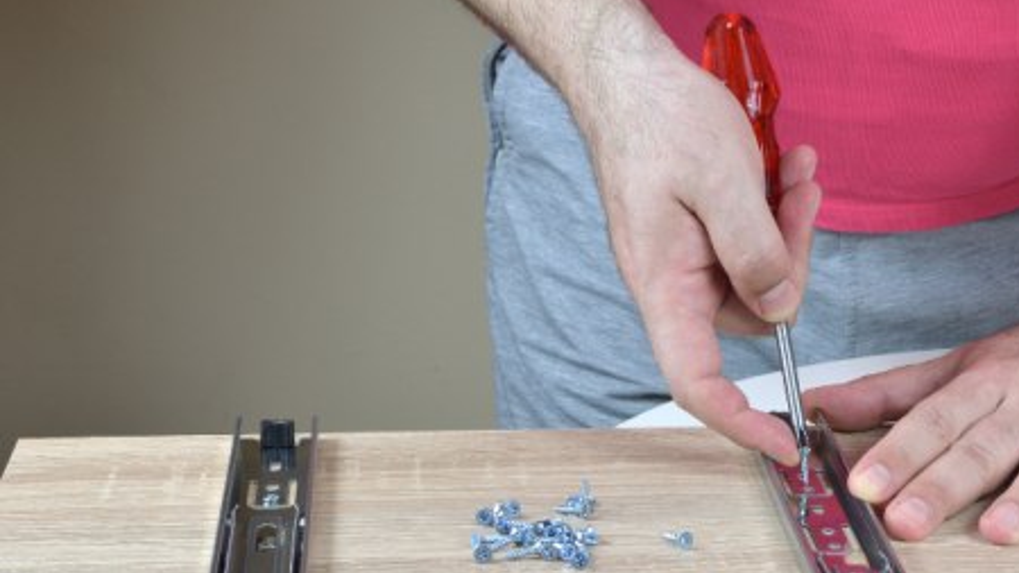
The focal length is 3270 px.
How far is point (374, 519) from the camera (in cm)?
124.5
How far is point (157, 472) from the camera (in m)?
1.279
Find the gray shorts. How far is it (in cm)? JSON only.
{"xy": [838, 313], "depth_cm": 160.3}
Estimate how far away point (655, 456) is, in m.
1.314
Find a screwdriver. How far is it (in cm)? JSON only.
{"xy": [761, 100], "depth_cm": 130.2}
